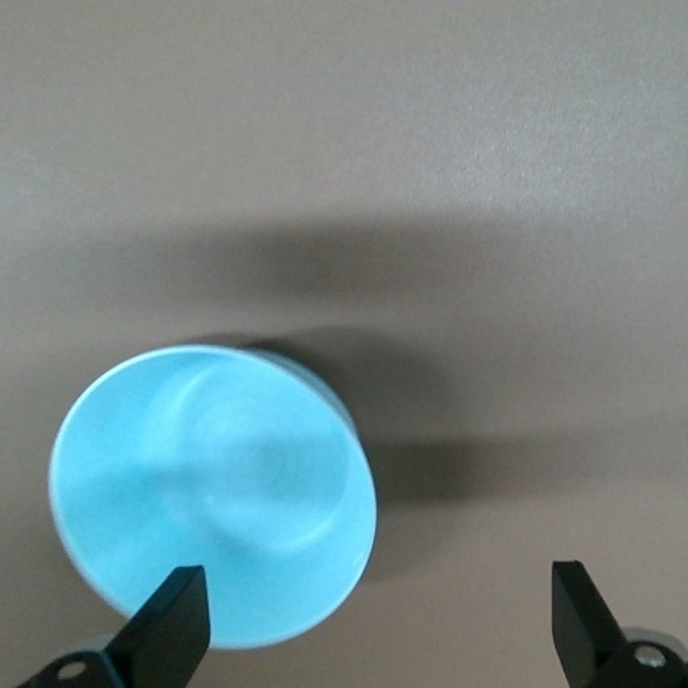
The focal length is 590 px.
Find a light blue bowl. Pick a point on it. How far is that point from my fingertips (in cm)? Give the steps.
Where the fingertips would meet: at (380, 578), depth ≈ 16.4 cm
Light blue bowl: at (215, 457), depth ≈ 25.4 cm
Forward = object depth - fingertip depth = 25.4 - 16.4 = 9.0 cm
Right of the fingertips ≈ -7.8 cm
Down from the fingertips ≈ -2.0 cm
Straight-line distance = √(forward² + right² + down²) = √(9.0² + (-7.8)² + (-2.0)²) = 12.1 cm
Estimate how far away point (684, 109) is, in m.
0.214
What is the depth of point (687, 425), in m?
0.242
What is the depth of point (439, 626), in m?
0.271
